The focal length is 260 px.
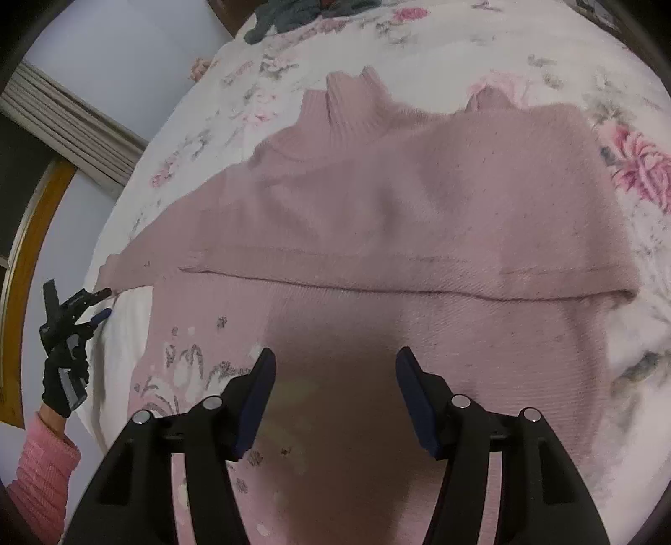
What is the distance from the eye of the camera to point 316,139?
261 millimetres

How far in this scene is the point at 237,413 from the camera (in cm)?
7.3

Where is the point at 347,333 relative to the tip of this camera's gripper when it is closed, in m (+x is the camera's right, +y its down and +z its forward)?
(0.005, -0.007, 0.028)

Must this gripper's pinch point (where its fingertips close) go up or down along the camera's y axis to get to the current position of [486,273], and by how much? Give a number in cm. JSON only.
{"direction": "up", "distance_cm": 4.3}

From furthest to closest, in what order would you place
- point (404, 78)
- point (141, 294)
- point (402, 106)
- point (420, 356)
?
point (141, 294) → point (404, 78) → point (402, 106) → point (420, 356)

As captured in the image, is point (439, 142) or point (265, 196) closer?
point (439, 142)

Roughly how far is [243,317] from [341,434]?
0.125 meters

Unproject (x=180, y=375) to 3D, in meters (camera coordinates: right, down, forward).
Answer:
(-0.159, 0.091, 0.213)

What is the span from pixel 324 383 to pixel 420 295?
79 millimetres

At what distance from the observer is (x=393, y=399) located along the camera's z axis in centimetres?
12.9

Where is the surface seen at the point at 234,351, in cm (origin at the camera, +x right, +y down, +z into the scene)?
(-8.6, 5.5, 19.5)

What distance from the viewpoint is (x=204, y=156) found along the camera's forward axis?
39.8cm

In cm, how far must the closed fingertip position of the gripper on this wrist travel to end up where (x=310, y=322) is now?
4.9

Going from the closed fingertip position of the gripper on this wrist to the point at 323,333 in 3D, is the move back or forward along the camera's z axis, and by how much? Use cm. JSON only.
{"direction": "forward", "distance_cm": 3.6}

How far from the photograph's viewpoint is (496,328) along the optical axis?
11.4 centimetres

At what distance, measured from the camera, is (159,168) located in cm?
51.5

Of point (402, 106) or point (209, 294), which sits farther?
point (209, 294)

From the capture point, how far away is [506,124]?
0.127m

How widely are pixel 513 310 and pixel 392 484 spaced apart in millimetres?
114

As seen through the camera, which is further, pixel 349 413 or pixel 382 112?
pixel 382 112

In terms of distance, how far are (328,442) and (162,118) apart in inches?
70.18

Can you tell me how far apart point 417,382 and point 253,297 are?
0.521 ft

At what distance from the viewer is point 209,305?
232 millimetres

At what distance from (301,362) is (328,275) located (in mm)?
61

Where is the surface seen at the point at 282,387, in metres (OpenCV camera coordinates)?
(-0.038, 0.070, 0.162)

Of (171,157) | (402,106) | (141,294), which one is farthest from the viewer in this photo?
(171,157)

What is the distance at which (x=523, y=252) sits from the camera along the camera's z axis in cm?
11.4
